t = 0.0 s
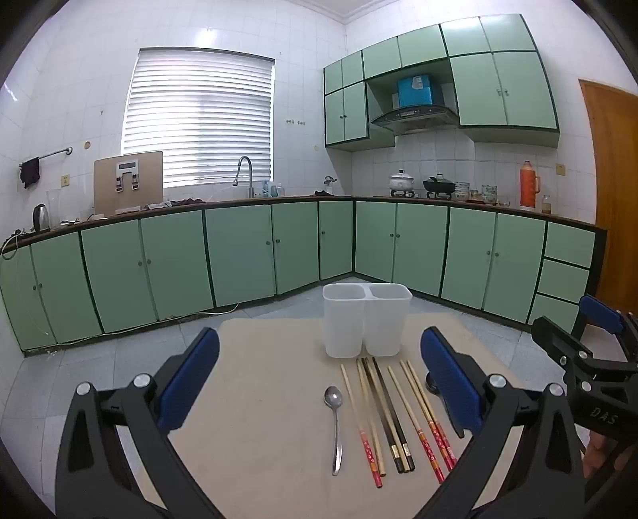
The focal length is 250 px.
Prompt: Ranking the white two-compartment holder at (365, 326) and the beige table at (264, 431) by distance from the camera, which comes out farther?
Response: The white two-compartment holder

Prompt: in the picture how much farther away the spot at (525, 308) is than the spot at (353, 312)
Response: 79.2 cm

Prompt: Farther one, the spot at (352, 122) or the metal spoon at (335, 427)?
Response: The spot at (352, 122)

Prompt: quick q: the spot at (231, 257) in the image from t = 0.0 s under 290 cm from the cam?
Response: Yes

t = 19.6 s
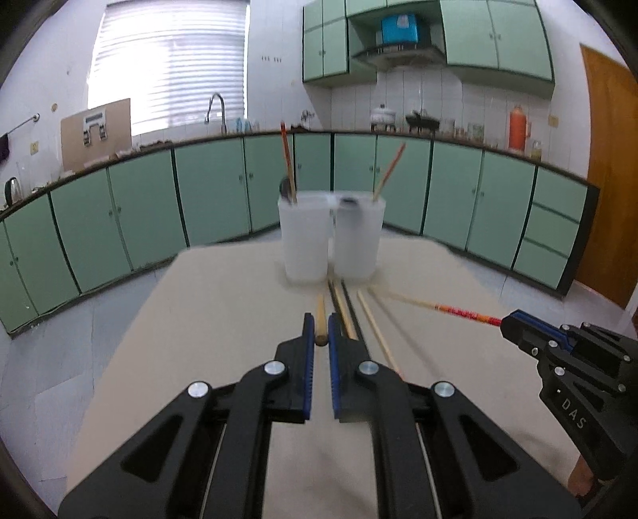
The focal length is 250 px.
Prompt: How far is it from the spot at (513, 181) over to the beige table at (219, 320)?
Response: 159.9 cm

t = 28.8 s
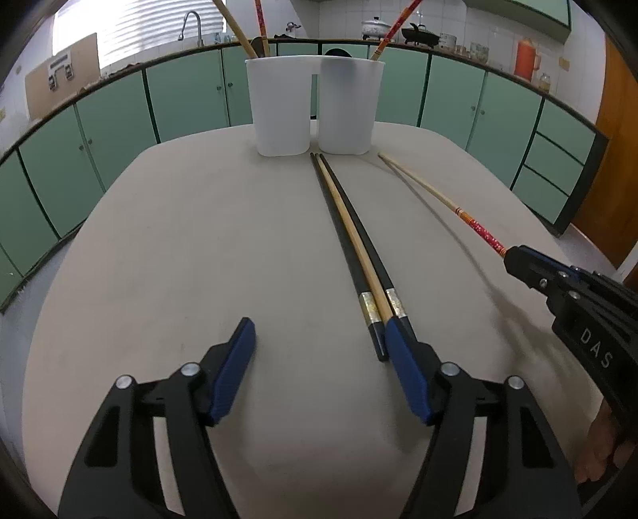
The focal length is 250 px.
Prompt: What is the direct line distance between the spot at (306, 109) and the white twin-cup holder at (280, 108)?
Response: 2.9 cm

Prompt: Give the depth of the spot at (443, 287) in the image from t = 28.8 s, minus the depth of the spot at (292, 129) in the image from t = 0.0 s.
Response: -211.8 cm

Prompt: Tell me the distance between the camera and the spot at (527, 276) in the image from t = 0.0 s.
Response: 114.9 cm

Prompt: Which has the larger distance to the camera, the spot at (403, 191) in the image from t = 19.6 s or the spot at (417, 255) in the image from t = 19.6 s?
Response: The spot at (403, 191) in the image from t = 19.6 s

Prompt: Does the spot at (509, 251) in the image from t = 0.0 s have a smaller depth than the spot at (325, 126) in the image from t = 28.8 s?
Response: No

